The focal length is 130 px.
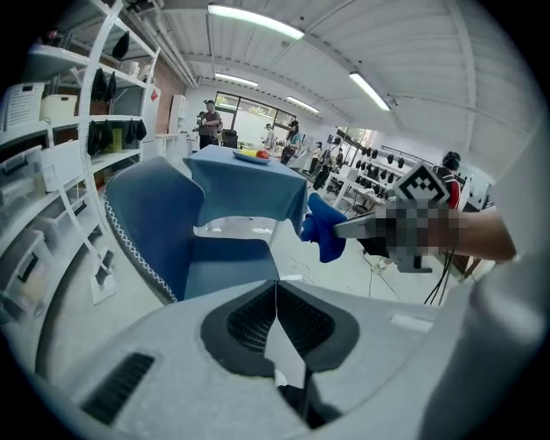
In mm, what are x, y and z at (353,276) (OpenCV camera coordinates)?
(832, 614, 1193)

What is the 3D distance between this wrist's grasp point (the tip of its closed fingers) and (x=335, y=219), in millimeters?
172

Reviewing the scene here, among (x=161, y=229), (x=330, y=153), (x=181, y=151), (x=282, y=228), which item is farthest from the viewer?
(x=330, y=153)

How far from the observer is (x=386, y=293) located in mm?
1052

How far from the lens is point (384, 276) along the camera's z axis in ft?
4.196

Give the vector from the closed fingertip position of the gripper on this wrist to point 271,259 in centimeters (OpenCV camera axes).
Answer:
(-2.9, 14.0, 49.2)

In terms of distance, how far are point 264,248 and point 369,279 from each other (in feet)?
4.443

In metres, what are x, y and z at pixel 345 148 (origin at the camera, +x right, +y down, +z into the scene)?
(2.590, -2.634, 4.142)

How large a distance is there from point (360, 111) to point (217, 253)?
4.946 meters

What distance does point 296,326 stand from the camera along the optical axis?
7.9 cm

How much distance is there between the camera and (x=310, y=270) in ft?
3.737

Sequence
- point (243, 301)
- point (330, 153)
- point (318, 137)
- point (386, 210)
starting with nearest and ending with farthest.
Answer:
point (243, 301), point (386, 210), point (330, 153), point (318, 137)

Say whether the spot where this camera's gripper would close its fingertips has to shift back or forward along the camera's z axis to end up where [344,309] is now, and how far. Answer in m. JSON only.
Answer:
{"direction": "back", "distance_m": 0.051}

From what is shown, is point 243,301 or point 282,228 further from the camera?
point 282,228

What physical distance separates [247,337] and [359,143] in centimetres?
576.2

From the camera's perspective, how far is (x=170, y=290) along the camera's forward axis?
0.577 feet

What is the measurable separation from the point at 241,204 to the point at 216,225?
31.54 inches

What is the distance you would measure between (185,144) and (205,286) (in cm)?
409.8

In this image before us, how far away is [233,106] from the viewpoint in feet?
11.930

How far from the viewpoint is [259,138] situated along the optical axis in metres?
4.537

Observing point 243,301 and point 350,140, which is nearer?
point 243,301

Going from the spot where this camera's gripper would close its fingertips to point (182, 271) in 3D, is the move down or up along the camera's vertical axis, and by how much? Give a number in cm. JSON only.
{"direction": "down", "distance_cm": 12.3}

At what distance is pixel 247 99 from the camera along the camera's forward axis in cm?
360.4

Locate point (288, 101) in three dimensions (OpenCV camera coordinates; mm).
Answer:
(486, -4430, 3902)

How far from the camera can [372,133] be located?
3.415m

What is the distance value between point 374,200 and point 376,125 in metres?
3.176

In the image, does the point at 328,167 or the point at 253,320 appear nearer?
the point at 253,320
